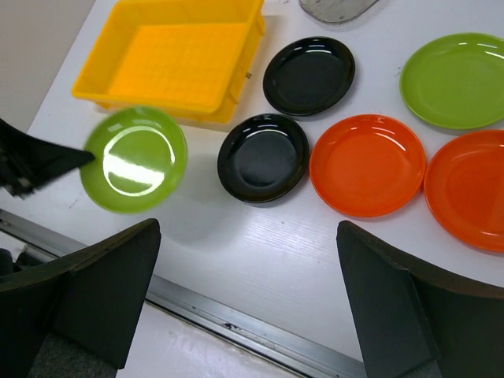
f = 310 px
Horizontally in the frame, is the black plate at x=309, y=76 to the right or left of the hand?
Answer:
Right
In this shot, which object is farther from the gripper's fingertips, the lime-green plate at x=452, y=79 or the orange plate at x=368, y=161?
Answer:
The lime-green plate
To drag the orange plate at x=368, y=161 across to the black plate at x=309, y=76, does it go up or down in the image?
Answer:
Up
